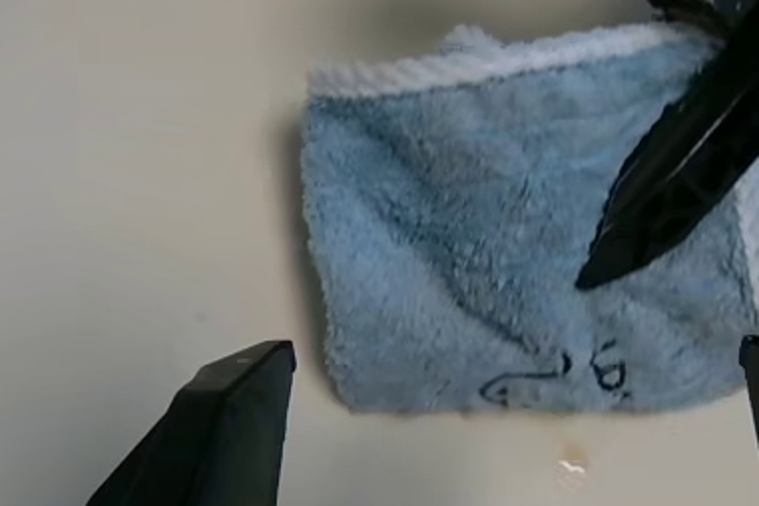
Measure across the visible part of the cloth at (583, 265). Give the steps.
Actual size ≈ 10.7 cm
Endpoints: (579, 34), (587, 408)
Size in the image = √((587 − 579)² + (408 − 34)²) = 374 px
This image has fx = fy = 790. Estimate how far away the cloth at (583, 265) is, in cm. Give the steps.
Distance from the camera = focal length × actual size ÷ size in the image = 790 × 10.7 ÷ 374 = 22.6 cm
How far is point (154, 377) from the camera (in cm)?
22.8
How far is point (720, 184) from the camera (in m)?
0.205
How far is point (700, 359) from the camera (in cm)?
23.7
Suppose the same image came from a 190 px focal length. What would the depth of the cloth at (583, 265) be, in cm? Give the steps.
Distance from the camera = focal length × actual size ÷ size in the image = 190 × 10.7 ÷ 374 = 5.4 cm
